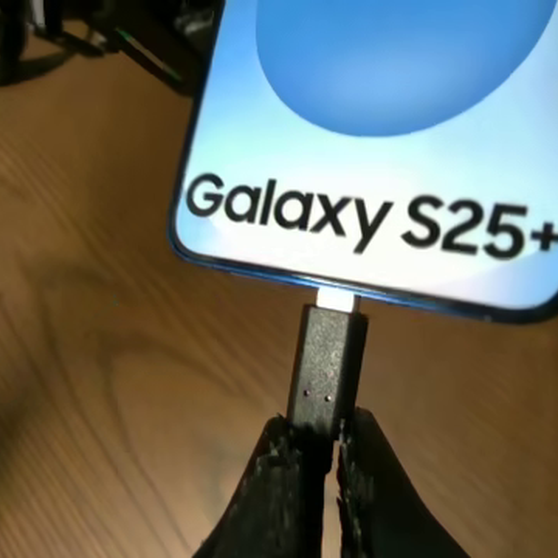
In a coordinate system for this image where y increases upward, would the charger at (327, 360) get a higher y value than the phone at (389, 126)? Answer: No
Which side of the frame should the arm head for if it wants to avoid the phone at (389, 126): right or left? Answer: Left
